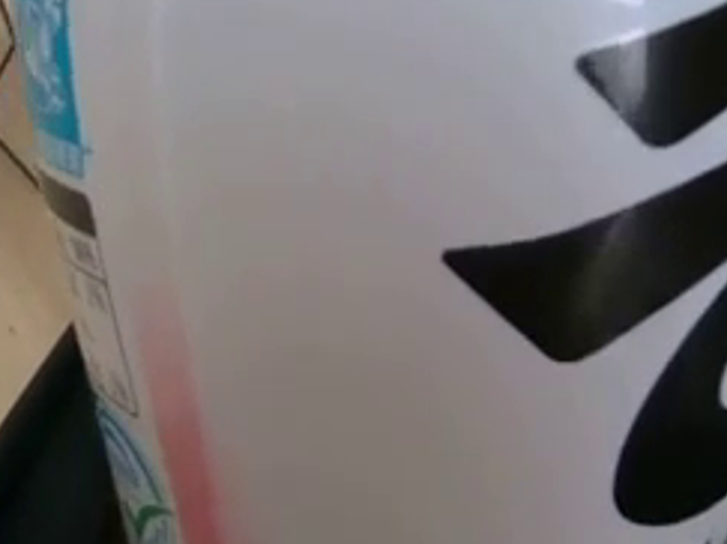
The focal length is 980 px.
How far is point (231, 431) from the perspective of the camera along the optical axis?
6.9 cm

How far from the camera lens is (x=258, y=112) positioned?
0.06 metres

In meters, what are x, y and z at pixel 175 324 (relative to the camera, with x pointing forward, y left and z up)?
(0.066, 0.013, -0.004)

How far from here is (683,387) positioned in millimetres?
70

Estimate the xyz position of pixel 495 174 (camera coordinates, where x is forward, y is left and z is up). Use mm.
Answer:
(61, -8, 6)

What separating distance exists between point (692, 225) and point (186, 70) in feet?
0.11

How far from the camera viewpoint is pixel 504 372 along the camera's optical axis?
0.07 metres

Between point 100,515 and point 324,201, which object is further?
point 100,515

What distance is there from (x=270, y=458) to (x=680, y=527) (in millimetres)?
33

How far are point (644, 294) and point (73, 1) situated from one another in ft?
0.14

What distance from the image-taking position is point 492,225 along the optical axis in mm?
62

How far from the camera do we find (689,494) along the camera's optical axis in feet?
0.25

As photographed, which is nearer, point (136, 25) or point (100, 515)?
point (136, 25)

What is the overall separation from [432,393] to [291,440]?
0.01m

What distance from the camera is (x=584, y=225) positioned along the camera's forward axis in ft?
0.21

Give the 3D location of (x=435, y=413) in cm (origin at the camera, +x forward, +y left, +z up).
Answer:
(6.7, -0.5, -1.0)

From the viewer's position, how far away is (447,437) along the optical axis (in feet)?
0.22

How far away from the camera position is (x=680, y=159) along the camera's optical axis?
0.06 m

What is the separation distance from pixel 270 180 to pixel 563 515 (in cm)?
3.3

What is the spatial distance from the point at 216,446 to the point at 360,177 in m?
0.02
